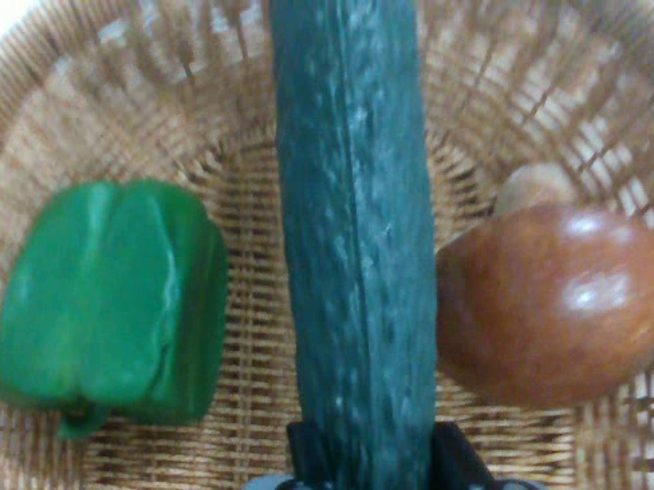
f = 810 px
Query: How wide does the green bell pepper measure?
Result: 7.6cm
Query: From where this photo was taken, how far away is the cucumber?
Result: 16.5cm
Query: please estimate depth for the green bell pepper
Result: 26.4cm
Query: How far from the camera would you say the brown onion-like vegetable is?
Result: 22.6cm
